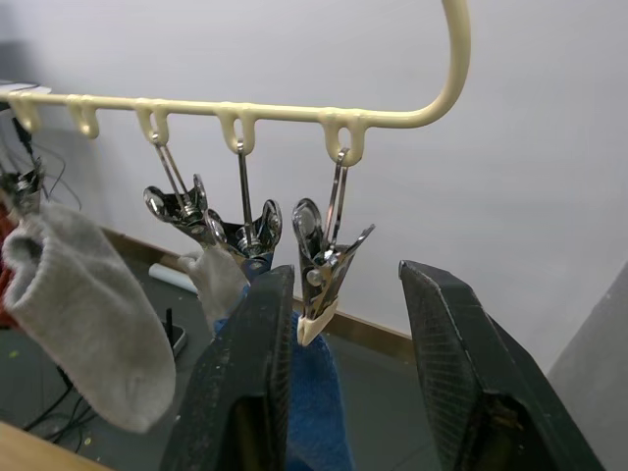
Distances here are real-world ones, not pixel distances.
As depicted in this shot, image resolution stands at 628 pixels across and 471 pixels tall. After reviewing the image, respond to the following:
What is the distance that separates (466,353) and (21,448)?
0.364 meters

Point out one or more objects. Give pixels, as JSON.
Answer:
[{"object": "endmost clip", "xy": [325, 275]}, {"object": "grey sock", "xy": [84, 317]}]

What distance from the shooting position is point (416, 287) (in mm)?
91

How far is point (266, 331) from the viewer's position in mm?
70

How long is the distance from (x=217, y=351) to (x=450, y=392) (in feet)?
0.140

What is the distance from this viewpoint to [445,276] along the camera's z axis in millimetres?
87

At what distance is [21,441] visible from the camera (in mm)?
291

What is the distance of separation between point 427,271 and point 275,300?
0.038m

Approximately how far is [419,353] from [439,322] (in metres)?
0.016

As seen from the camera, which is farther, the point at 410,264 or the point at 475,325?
the point at 410,264

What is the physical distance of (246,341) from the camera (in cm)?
6.9

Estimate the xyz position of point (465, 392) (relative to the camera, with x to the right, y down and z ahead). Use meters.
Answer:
(0.025, 0.027, 0.064)

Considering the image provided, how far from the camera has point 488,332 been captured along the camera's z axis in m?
0.068

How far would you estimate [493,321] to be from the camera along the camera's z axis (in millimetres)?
71

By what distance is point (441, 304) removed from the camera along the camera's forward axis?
7.6 centimetres

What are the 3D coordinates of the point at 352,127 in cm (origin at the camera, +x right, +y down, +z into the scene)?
(1.5, -4.0, 14.4)
